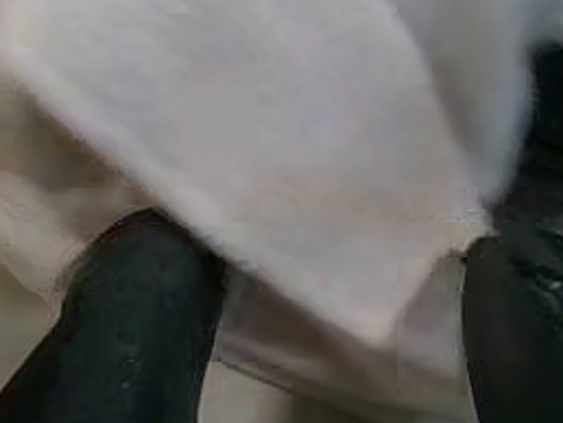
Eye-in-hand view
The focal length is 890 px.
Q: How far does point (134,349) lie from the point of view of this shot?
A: Its depth is about 7.1 centimetres.
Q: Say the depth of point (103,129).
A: Looks like 8.5 centimetres.
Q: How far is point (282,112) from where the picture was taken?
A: 9.3 centimetres from the camera.
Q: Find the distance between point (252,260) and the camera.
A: 9.1 centimetres or so.
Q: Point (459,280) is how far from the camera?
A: About 10.0 centimetres.
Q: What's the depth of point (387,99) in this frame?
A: Maybe 9.7 centimetres.
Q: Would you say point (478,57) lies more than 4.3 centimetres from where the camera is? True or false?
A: True.
